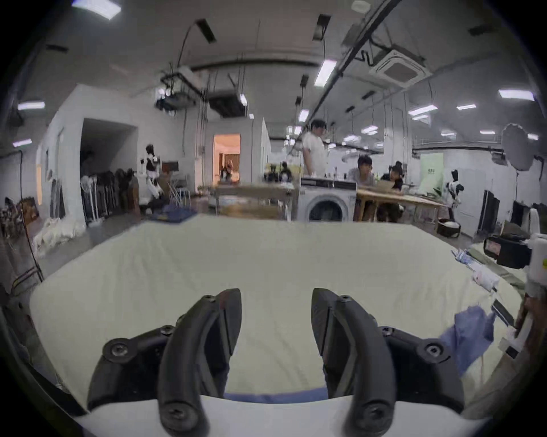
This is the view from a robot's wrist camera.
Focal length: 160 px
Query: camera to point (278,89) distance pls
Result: 631 cm
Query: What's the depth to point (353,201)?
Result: 148 cm
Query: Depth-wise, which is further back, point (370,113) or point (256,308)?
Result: point (370,113)
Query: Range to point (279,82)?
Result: 563 cm
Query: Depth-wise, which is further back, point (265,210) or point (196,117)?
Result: point (196,117)
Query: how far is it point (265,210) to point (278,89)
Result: 766 cm
